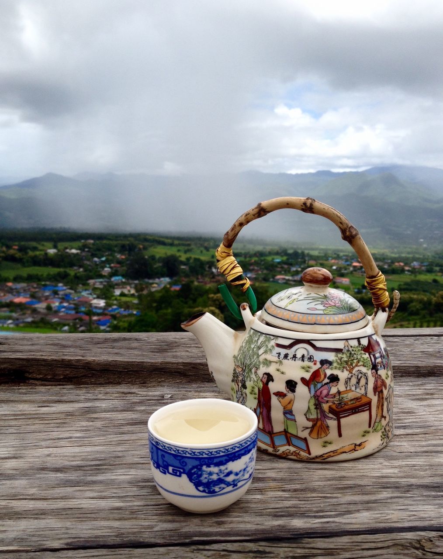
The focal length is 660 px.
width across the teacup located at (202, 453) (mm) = 64
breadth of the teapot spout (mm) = 28
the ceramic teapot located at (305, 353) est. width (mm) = 129
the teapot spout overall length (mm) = 64
